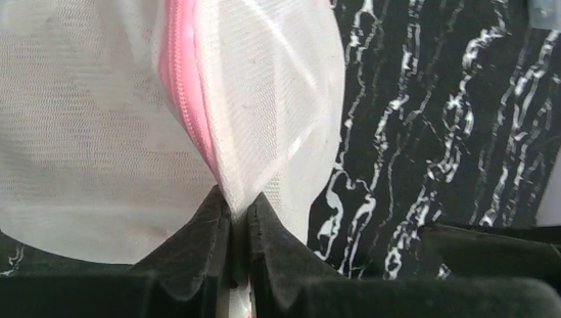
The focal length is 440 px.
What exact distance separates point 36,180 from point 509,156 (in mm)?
530

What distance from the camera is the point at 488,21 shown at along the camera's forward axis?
448 mm

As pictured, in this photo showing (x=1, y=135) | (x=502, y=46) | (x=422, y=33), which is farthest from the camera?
(x=502, y=46)

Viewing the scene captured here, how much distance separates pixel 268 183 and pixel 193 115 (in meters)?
0.035

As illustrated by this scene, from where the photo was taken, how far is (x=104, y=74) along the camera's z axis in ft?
0.494

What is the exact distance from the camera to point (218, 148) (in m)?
0.118

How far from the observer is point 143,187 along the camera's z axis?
156 millimetres

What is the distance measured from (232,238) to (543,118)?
560 mm

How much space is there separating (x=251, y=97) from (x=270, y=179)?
0.026 m

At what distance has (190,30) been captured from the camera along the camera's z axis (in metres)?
0.117

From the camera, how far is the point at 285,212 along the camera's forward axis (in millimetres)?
146

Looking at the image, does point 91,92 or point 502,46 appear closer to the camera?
point 91,92

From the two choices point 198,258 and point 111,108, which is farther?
point 111,108

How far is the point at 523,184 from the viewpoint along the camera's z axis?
0.584 meters

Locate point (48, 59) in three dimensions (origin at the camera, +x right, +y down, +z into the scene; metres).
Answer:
(-0.084, -0.036, 0.152)

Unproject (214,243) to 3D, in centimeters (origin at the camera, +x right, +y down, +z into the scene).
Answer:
(-1.4, 1.8, 9.5)

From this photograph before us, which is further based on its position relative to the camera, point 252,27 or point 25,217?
point 25,217

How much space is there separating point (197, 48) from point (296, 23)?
0.059 meters

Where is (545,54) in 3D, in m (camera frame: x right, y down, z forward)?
(0.302, -0.119, 0.522)

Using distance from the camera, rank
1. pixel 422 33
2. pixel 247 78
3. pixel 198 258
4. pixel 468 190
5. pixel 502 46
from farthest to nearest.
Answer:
pixel 468 190 → pixel 502 46 → pixel 422 33 → pixel 247 78 → pixel 198 258

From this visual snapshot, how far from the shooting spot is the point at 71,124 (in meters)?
0.153

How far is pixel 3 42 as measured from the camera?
15.3 cm

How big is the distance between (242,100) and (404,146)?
12.92 inches
